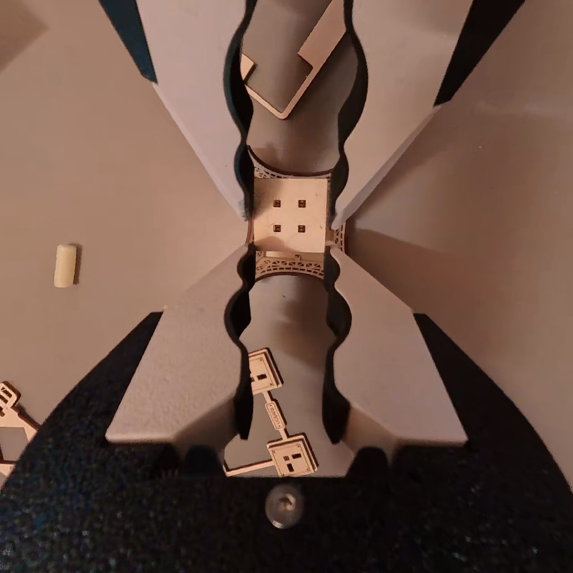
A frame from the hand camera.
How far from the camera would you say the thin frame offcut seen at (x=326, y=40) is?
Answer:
The estimated depth of the thin frame offcut seen at (x=326, y=40) from the camera is 15.2 centimeters.
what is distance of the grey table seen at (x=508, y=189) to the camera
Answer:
In camera coordinates, the grey table seen at (x=508, y=189) has a depth of 15.5 centimeters.
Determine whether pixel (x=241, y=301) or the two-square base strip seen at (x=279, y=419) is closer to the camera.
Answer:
Of pixel (x=241, y=301) and the two-square base strip seen at (x=279, y=419), the camera is closer to pixel (x=241, y=301).
